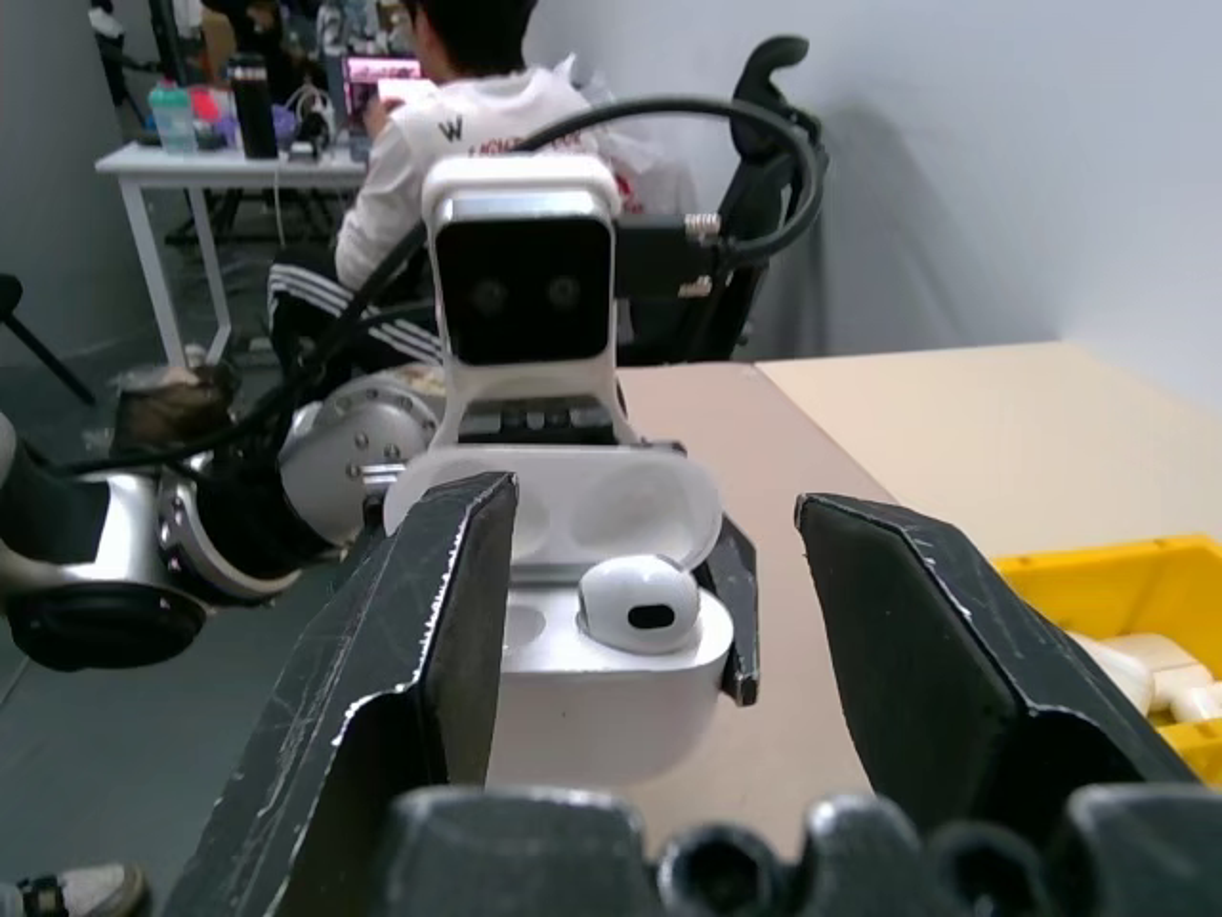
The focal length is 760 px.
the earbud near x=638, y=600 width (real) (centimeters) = 1.9
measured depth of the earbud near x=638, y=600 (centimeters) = 12.4
